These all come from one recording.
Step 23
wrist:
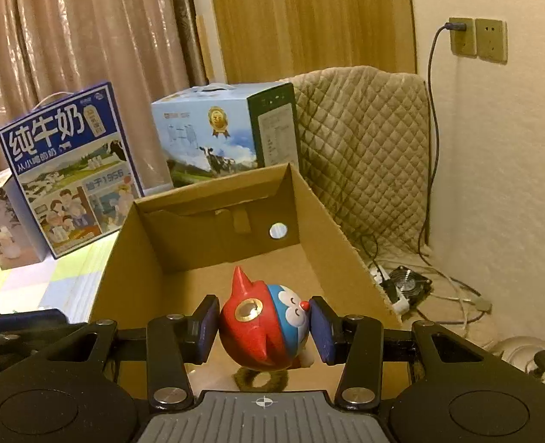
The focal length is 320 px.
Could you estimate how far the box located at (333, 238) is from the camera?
28.7 cm

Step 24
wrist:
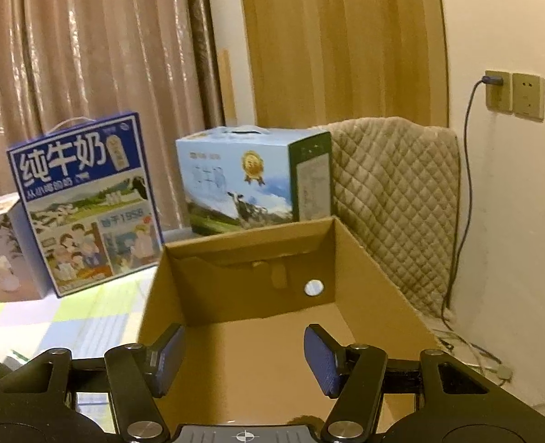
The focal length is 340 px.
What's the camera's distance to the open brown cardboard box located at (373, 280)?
31.5 cm

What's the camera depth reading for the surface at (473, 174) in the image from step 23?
65.4 cm

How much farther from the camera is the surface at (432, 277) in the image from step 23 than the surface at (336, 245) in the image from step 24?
36.1 cm

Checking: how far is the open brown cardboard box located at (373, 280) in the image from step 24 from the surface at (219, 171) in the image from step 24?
36.7 cm

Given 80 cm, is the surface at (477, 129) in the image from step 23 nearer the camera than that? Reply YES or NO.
YES

